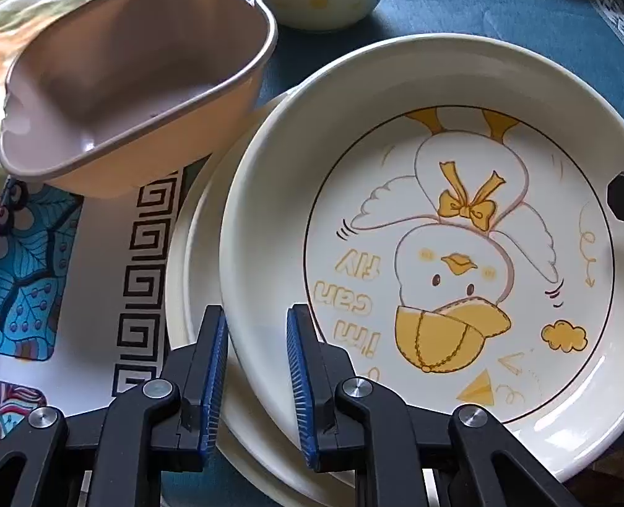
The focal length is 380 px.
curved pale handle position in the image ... not in view
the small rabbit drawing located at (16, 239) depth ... no small rabbit drawing in this image
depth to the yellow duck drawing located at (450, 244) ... 6 inches
